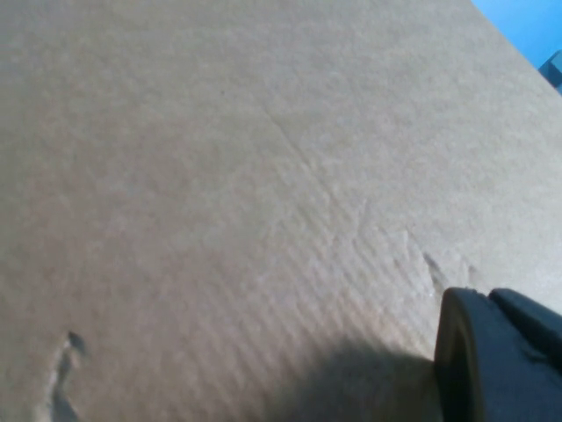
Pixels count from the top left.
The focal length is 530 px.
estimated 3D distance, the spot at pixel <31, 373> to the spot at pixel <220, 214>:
5.3 centimetres.
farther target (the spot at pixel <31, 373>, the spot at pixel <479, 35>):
The spot at pixel <479, 35>.
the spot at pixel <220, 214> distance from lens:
13.0 centimetres.
